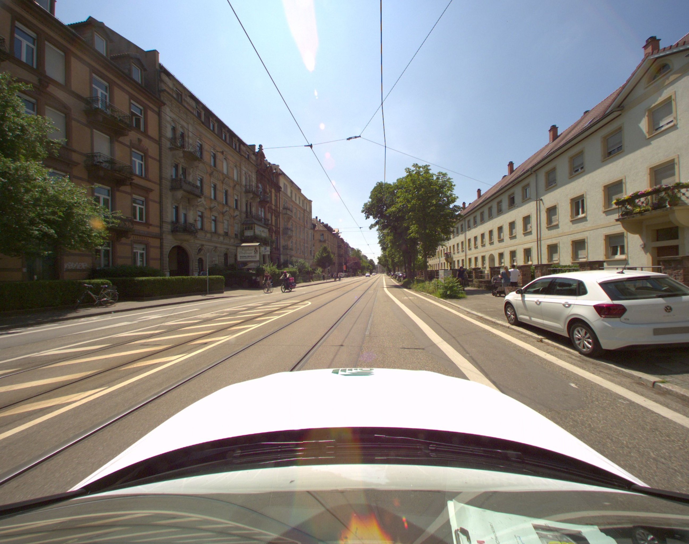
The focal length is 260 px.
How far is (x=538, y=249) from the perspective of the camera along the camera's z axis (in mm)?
22406

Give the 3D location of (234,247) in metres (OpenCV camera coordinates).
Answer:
(-14.50, -2.83, 32.67)

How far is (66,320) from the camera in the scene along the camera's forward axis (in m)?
9.17

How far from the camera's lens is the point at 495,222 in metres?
31.0

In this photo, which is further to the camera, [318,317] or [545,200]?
[545,200]

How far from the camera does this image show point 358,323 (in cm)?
754

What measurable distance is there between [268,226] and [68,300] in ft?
99.8

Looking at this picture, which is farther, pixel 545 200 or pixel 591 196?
pixel 545 200

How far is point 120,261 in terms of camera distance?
1842 centimetres

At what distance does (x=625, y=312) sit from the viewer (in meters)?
4.19

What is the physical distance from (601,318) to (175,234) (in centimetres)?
2697

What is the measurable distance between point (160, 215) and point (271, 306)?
16709 millimetres

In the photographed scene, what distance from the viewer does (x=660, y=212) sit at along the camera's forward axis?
12059 mm

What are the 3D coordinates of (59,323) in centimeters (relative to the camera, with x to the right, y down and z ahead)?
(-968, 174, 861)

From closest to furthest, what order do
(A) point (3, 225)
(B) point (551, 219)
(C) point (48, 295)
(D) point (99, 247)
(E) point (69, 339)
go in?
1. (E) point (69, 339)
2. (A) point (3, 225)
3. (C) point (48, 295)
4. (D) point (99, 247)
5. (B) point (551, 219)

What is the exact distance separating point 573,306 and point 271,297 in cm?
1436

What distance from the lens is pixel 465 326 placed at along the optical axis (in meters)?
6.99

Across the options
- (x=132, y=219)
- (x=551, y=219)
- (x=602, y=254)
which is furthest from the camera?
(x=551, y=219)

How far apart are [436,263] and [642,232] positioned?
176ft

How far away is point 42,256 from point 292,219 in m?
44.9

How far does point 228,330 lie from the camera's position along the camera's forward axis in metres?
6.99

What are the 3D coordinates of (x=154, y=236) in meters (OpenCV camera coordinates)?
(-15.85, -2.72, 21.02)

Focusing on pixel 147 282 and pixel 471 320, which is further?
pixel 147 282
